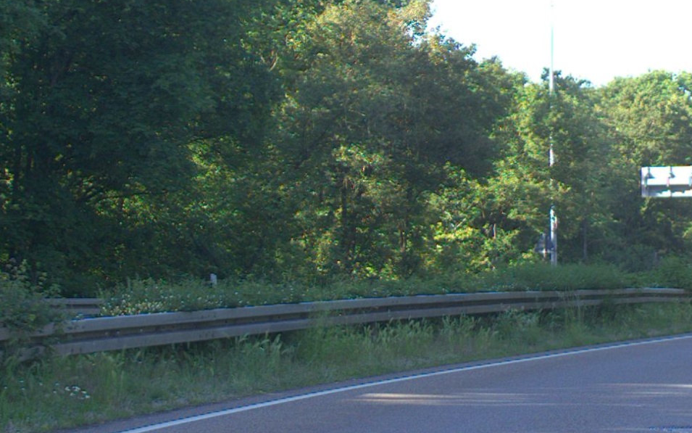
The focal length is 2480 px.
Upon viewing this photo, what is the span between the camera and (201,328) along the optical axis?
24734 millimetres

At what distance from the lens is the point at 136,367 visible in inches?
820

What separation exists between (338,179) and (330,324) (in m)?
34.5

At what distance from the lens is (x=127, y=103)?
49615 mm

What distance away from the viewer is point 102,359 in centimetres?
2060

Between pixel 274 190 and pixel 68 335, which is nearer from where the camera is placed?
pixel 68 335

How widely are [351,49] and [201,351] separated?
4671 cm

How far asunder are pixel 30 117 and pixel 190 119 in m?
3.29

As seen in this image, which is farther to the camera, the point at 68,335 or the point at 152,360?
the point at 152,360

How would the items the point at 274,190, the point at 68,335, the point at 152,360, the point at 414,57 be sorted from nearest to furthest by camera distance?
the point at 68,335 → the point at 152,360 → the point at 274,190 → the point at 414,57

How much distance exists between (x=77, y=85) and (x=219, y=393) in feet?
91.5

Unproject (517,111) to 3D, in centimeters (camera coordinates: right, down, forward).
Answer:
(508, -310, 7375)

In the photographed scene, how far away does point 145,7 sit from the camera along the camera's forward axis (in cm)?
4970

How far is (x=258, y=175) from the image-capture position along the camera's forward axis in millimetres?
62596

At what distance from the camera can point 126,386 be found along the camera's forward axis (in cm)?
2065

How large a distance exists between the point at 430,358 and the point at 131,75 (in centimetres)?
2011

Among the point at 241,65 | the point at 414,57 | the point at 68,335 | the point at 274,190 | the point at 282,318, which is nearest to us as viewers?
the point at 68,335

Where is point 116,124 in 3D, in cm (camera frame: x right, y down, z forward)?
(-452, -181, 4904)

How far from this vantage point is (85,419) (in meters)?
19.0

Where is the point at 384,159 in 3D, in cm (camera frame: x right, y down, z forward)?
(106, -157, 6868)

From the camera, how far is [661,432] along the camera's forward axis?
69.0 feet

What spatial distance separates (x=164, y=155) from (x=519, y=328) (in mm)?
12022

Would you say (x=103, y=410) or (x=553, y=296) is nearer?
(x=103, y=410)
